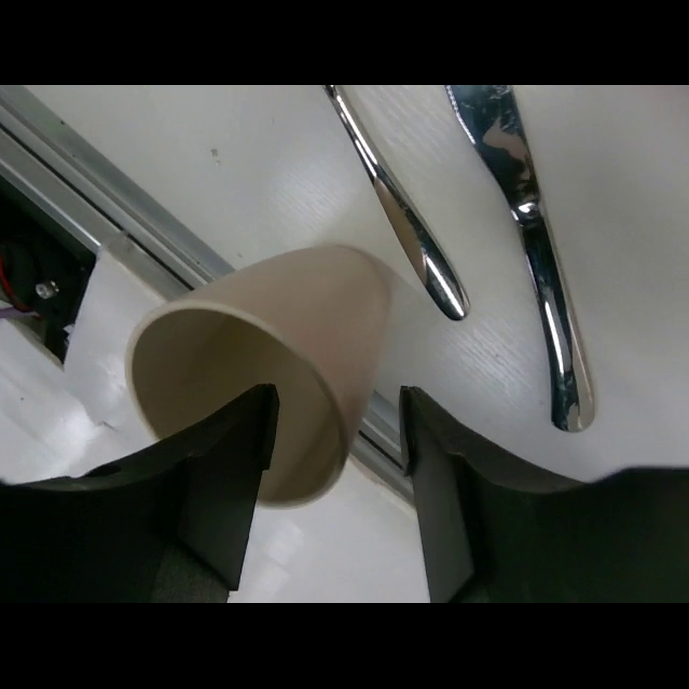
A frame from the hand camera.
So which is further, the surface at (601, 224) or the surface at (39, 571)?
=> The surface at (601, 224).
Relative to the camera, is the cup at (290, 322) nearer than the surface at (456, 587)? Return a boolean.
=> False
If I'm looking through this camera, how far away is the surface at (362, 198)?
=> 19.1 cm.
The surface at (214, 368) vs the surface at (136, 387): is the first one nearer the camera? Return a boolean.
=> False
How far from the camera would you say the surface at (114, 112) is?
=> 21.2 cm.
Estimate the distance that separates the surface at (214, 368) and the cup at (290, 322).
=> 7.0 cm.
